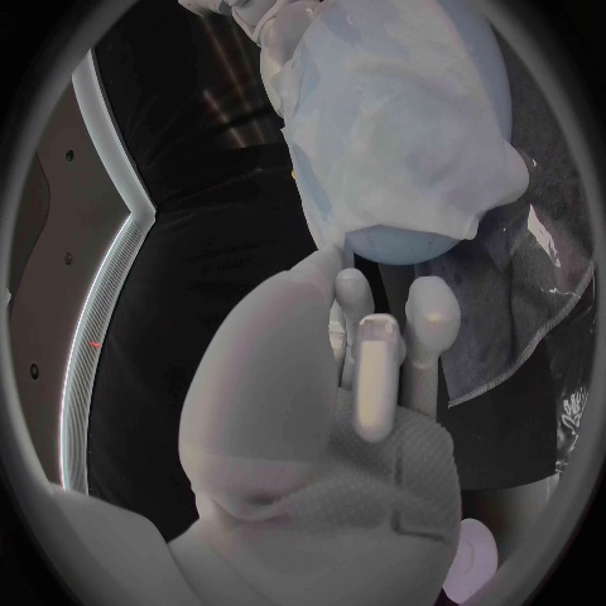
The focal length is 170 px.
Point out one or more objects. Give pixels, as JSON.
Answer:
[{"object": "mask", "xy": [380, 115]}]

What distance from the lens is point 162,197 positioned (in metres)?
1.067

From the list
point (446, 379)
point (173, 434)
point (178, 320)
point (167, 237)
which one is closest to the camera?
point (446, 379)

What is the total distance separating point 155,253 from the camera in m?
0.941

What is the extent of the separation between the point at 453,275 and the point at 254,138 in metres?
1.227

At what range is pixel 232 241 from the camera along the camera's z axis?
869 millimetres

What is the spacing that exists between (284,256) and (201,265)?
0.478 m

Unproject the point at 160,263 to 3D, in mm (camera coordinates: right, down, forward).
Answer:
(-958, -218, 893)

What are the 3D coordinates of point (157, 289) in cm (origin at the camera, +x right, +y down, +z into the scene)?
(-89.8, -7.0, 81.3)

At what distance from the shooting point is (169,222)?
105.0 centimetres

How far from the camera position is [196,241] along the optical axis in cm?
91.3

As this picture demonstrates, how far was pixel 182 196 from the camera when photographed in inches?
43.12

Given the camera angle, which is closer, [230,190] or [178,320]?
[178,320]

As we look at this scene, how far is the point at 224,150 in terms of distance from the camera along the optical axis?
0.921m

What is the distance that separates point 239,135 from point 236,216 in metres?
0.462

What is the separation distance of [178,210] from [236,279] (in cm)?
92.6

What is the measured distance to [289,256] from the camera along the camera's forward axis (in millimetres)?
782

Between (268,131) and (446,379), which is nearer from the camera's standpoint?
(446,379)
